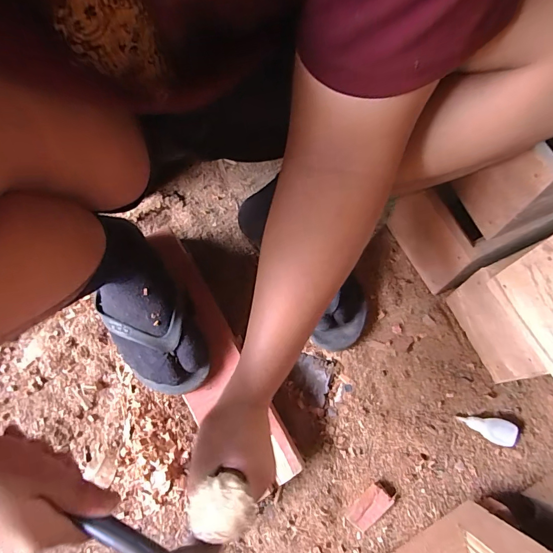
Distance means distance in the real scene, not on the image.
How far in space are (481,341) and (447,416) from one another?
12.0cm

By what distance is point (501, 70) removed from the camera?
276 mm

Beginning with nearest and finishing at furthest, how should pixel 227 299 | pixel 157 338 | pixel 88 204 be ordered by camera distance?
1. pixel 88 204
2. pixel 157 338
3. pixel 227 299

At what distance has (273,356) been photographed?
32.8cm

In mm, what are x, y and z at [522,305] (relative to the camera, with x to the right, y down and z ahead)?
(282, 37, 417)

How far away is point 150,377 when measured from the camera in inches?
18.94

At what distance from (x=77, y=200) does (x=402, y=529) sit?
52.1cm

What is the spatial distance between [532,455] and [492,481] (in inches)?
2.61

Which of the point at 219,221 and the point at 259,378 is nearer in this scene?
the point at 259,378

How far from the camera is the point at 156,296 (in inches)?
18.79

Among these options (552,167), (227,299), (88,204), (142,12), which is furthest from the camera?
(227,299)

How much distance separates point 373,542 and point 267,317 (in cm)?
35.7

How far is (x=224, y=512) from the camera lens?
0.25 metres

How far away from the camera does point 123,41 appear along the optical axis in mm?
237

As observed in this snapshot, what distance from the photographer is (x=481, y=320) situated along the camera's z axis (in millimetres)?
506

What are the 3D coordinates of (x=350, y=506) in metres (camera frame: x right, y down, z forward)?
(0.100, 0.312, 0.459)

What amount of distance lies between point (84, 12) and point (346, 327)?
452 millimetres

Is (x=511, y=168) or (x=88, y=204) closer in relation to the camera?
(x=88, y=204)

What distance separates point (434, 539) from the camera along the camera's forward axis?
40.1cm

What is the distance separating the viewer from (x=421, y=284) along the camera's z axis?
1.934ft

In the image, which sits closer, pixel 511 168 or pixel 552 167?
pixel 552 167

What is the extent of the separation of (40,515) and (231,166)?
0.57m

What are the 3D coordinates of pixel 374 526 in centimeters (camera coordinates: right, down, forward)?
(13.1, 33.6, 45.0)
